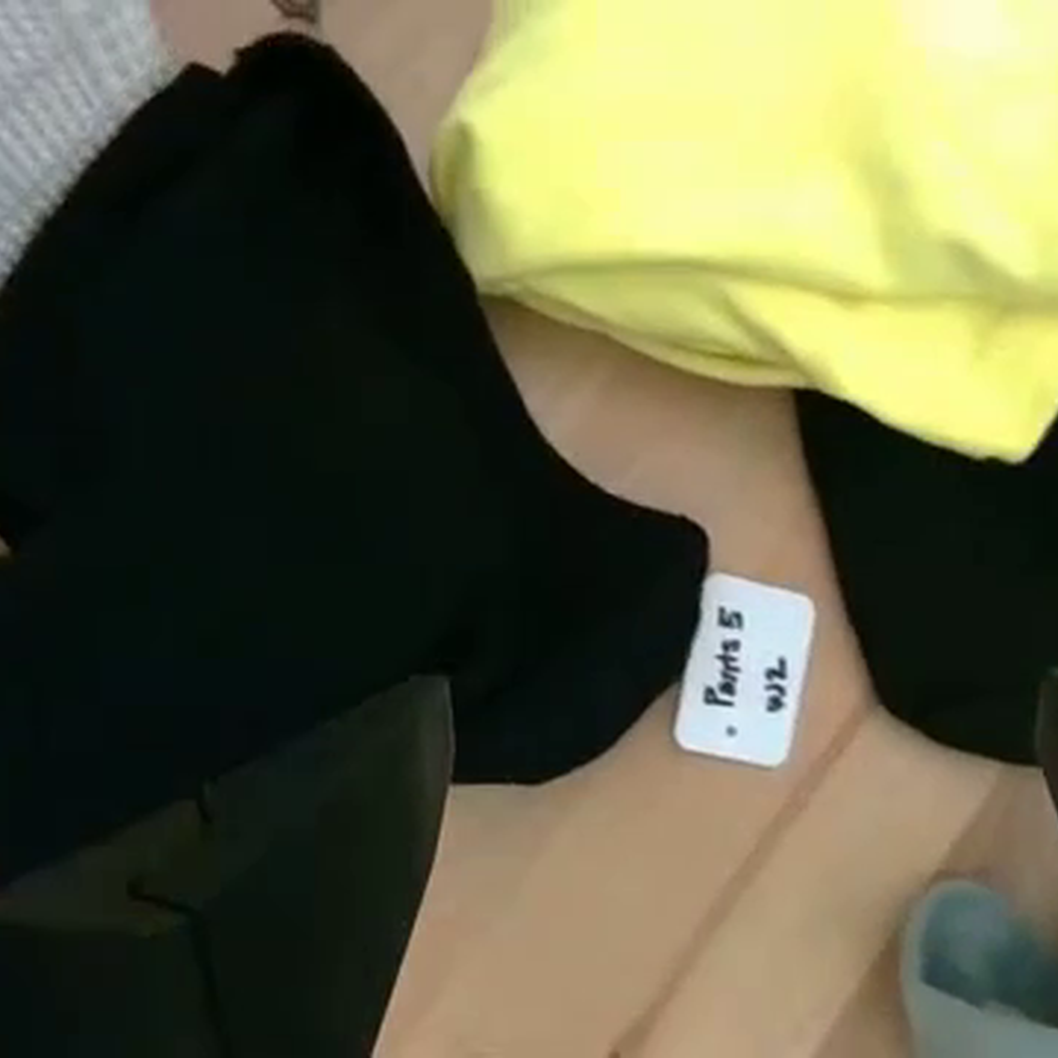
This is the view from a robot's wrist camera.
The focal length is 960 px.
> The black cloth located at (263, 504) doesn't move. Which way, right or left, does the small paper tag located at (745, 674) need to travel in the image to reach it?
left
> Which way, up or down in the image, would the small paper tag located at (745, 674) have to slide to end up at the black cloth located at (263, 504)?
up
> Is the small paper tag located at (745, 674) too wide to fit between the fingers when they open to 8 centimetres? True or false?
false
